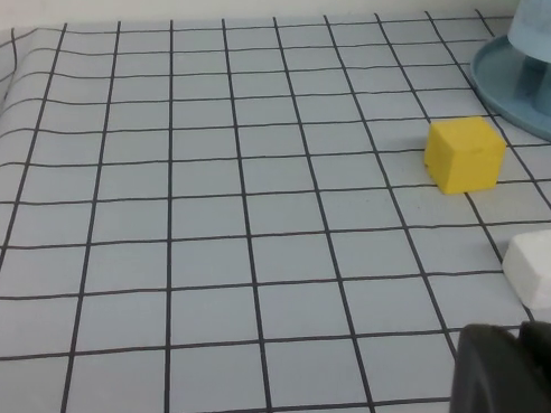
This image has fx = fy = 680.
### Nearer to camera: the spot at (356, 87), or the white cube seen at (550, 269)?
white cube seen at (550, 269)

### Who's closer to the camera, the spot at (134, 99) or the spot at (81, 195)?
spot at (81, 195)

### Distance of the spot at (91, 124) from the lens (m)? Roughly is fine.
0.54

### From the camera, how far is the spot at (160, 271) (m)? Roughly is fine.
0.42

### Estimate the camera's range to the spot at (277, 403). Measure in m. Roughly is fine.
0.35

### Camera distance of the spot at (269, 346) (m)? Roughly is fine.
0.38

